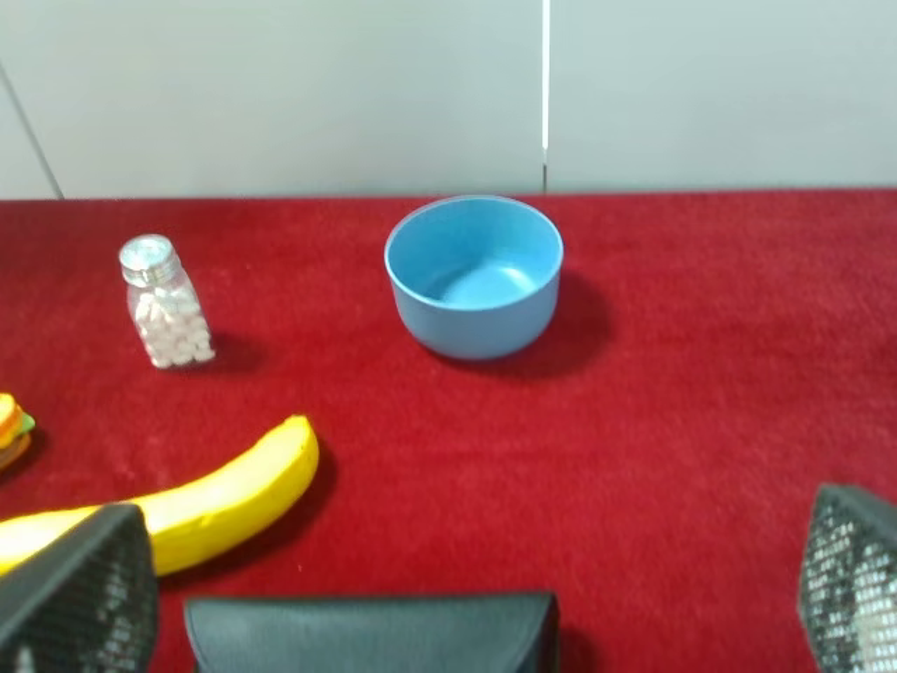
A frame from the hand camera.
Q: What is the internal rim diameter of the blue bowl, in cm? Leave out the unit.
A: 10.7
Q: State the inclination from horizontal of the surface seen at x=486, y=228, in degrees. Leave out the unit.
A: 85
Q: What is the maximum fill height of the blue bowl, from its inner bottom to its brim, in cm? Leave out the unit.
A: 5.4
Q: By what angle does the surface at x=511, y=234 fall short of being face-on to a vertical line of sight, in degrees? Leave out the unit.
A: 85
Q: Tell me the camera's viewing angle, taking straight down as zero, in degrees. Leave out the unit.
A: 46
